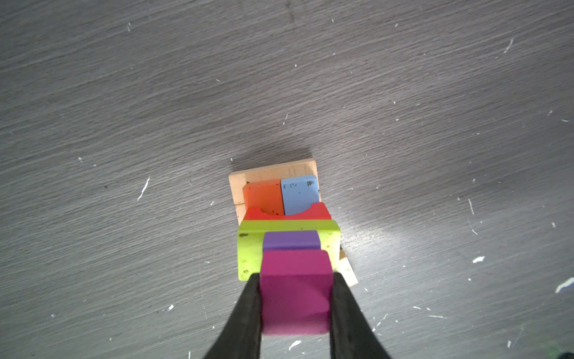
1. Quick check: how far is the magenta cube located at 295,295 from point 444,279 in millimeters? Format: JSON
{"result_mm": 213}
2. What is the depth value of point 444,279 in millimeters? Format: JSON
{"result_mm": 211}
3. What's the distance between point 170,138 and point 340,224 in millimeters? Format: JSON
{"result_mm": 173}
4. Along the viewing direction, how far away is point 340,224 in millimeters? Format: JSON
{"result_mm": 196}
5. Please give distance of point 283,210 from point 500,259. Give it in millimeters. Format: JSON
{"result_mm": 238}
